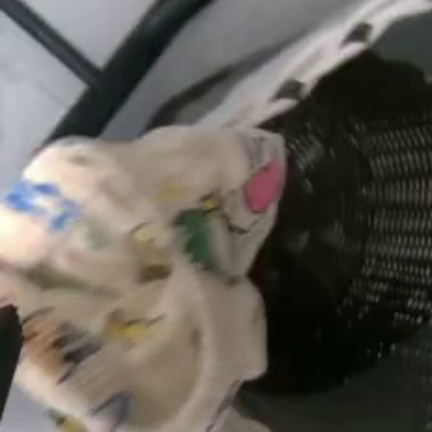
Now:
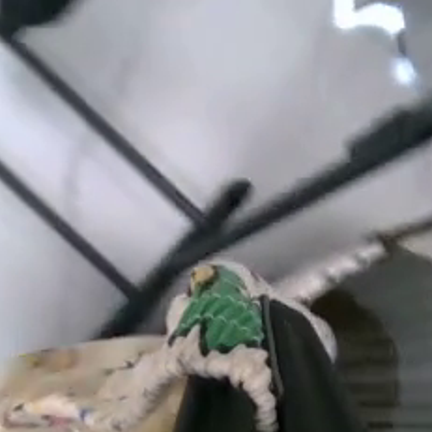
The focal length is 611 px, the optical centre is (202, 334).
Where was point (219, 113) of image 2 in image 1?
out of view
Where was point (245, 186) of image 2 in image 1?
out of view
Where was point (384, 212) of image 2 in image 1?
out of view
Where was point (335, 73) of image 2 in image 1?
out of view
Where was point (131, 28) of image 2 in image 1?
out of view
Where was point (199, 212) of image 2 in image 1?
out of view
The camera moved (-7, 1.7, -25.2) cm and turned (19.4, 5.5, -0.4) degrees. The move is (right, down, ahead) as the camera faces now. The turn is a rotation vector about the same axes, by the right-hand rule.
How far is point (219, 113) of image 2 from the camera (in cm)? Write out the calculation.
Same point in image 1: out of view, so can't triangulate
Depth by eye ≈ 99.6 cm
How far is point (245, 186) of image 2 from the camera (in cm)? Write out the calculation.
Same point in image 1: out of view, so can't triangulate
Depth by eye ≈ 97.5 cm
